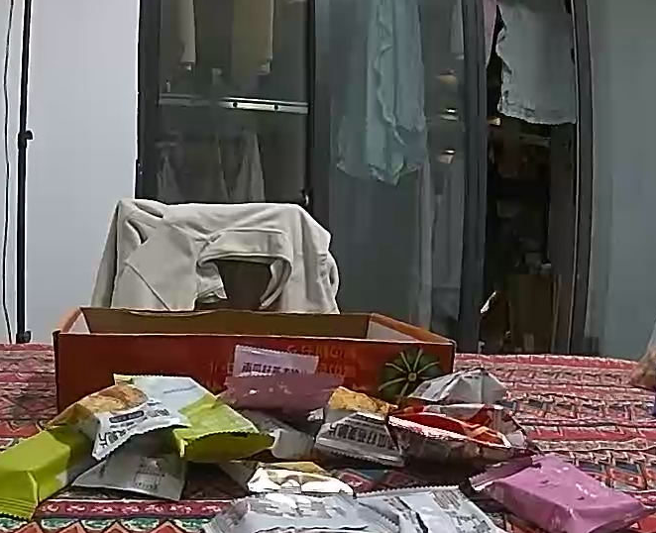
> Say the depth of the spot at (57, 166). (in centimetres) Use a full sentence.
From where the picture was taken, the spot at (57, 166) is about 210.3 centimeters away.
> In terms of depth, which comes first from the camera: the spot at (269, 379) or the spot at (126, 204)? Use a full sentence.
In this photo, of the spot at (269, 379) and the spot at (126, 204), the one closer to the camera is the spot at (269, 379).
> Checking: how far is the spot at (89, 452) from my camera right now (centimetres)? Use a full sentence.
From where the picture was taken, the spot at (89, 452) is about 41.4 centimeters away.
